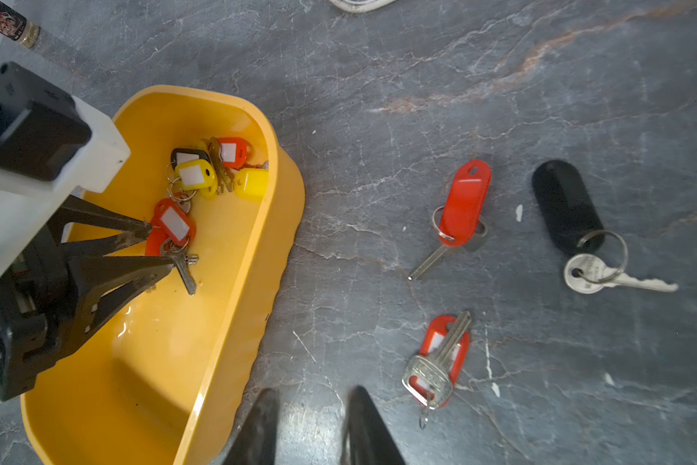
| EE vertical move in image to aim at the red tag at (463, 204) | up |
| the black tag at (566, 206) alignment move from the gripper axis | 13 centimetres right / 2 centimetres up |
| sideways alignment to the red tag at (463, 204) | 8 centimetres right |
